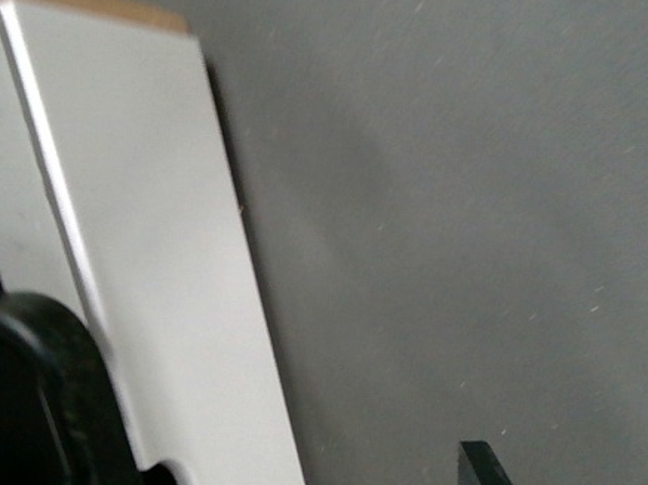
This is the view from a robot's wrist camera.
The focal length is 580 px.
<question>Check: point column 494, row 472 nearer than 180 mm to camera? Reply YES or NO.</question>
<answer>YES</answer>
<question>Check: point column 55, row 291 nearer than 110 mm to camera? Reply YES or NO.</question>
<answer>NO</answer>
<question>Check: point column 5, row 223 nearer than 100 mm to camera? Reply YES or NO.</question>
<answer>NO</answer>
